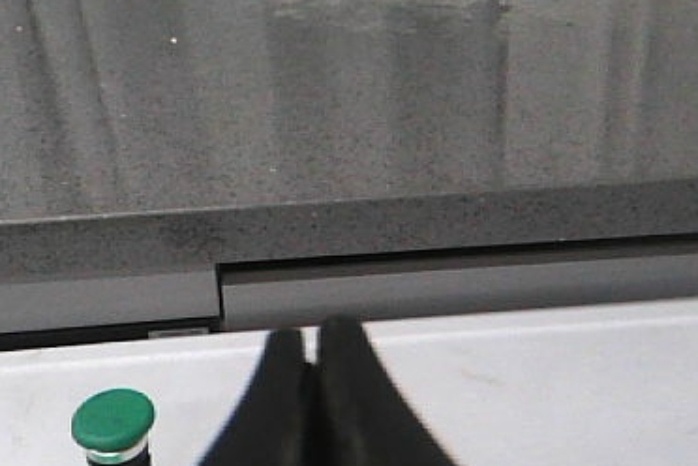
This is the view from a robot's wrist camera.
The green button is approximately 3.7 cm in width.
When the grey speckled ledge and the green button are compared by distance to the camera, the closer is the green button.
